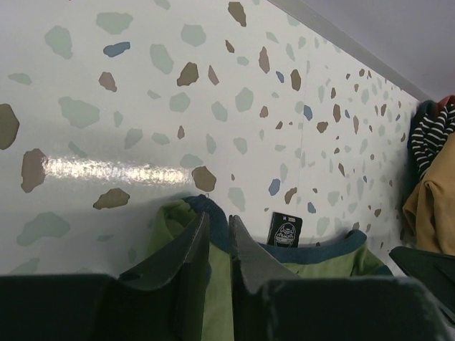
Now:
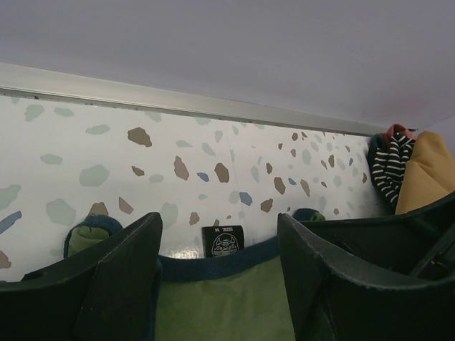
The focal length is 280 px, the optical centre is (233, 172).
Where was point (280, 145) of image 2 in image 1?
[348, 75]
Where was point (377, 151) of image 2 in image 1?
[425, 116]
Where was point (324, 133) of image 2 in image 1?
[385, 80]
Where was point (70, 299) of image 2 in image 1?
on the gripper
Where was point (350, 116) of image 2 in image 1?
[411, 74]
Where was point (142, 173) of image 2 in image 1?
[233, 51]
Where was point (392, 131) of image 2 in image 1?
[446, 101]
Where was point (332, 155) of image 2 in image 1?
[385, 105]
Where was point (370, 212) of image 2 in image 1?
[397, 169]
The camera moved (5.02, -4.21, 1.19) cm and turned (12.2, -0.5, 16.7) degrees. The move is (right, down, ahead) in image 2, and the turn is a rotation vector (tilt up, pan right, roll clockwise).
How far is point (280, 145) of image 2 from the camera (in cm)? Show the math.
In image 1: (348, 75)
Lens distortion: small
With the camera's turn undone = (348, 75) rotated by (-12.2, 0.5, -16.7) degrees = (321, 110)
Disparity in x = 321 − 280 = 41 px
Pixels from centre = 321 − 233 = 88 px
Depth = (focal length × move right − pixels from centre × move ahead) ÷ disparity = (280 × 5.02 − 88 × 1.19) ÷ 41 = (1405.6 − 104.72) ÷ 41 = 1300.88 ÷ 41 = 31.7 cm
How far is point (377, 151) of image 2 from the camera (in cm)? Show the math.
In image 1: (425, 116)
Lens distortion: small
With the camera's turn undone = (425, 116) rotated by (-12.2, 0.5, -16.7) degrees = (406, 124)
Disparity in x = 406 − 377 = 29 px
Pixels from centre = 406 − 233 = 173 px
Depth = (focal length × move right − pixels from centre × move ahead) ÷ disparity = (280 × 5.02 − 173 × 1.19) ÷ 29 = (1405.6 − 205.87) ÷ 29 = 1199.73 ÷ 29 = 41.4 cm
